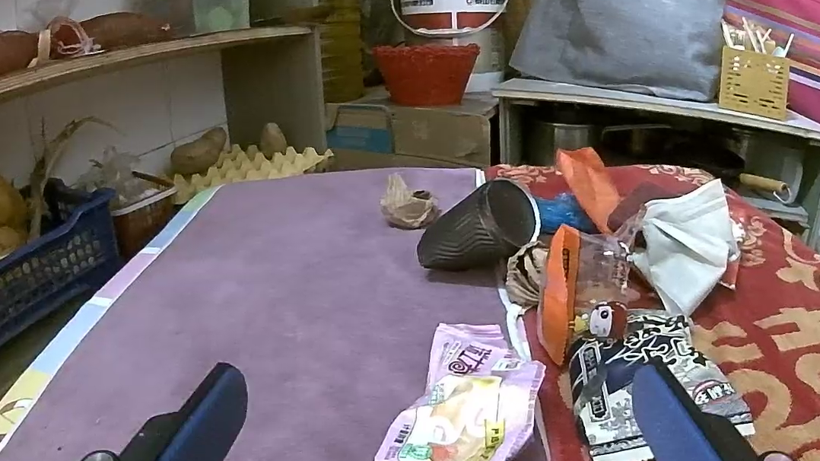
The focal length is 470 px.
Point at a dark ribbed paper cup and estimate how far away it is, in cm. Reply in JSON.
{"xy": [494, 223], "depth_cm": 32.9}
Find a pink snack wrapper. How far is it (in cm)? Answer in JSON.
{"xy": [472, 418], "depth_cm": 20.4}
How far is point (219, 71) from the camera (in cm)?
95.1
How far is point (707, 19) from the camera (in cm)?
79.0
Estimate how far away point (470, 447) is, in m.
0.19
